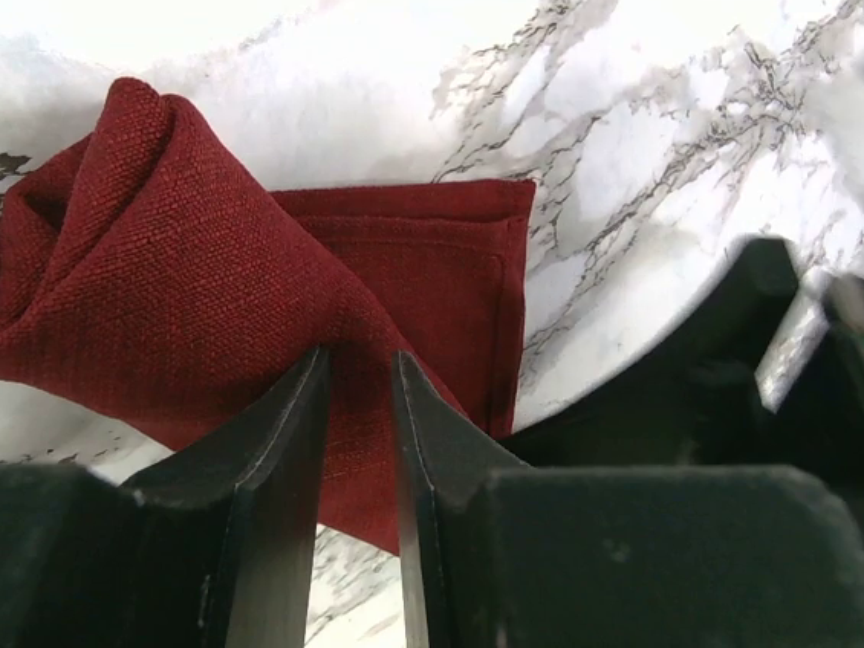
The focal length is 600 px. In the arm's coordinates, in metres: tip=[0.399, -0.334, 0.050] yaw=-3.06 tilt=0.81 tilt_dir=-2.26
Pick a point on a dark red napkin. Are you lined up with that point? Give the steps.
Dark red napkin: at (146, 288)
Going straight down, the gripper lands at: (352, 360)
Gap right in the image ~ -0.047 m
Gap up in the image ~ 0.029 m
Image right, in the arm's axes = (cos(yaw), sin(yaw)) = (cos(-3.06), sin(-3.06)) = (-0.997, -0.082)
Image up, in the arm's axes = (-sin(yaw), cos(yaw)) = (0.082, -0.997)
Move = gap right * image right + gap up * image up = -0.047 * (-0.997, -0.082) + 0.029 * (0.082, -0.997) = (0.049, -0.025) m
Goal = tip + move = (0.399, -0.334) + (0.049, -0.025) = (0.448, -0.359) m
Distance to move = sqrt(0.049**2 + (-0.025)**2) = 0.055 m
Lined up (within 0.02 m)? 0.055 >= 0.02, so no
